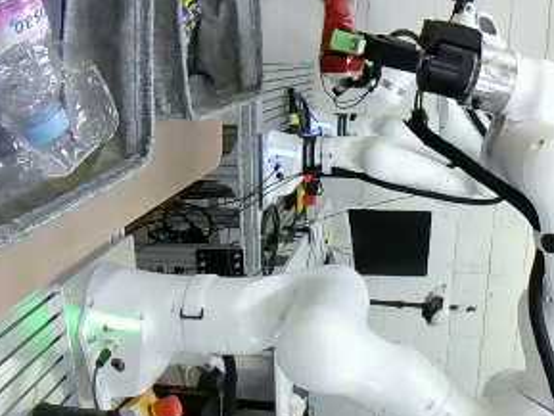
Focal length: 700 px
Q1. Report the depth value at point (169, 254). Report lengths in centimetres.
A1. The z-distance from the camera to point (169, 254) is 225.0 centimetres.

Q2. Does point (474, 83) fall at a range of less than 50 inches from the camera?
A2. yes

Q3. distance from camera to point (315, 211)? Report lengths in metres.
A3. Seen from the camera, point (315, 211) lies at a depth of 2.526 metres.

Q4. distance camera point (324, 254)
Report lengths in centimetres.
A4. Point (324, 254) has a depth from the camera of 277.3 centimetres.

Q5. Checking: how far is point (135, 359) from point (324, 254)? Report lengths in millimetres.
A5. Point (324, 254) lies at a distance from point (135, 359) of about 1852 millimetres.

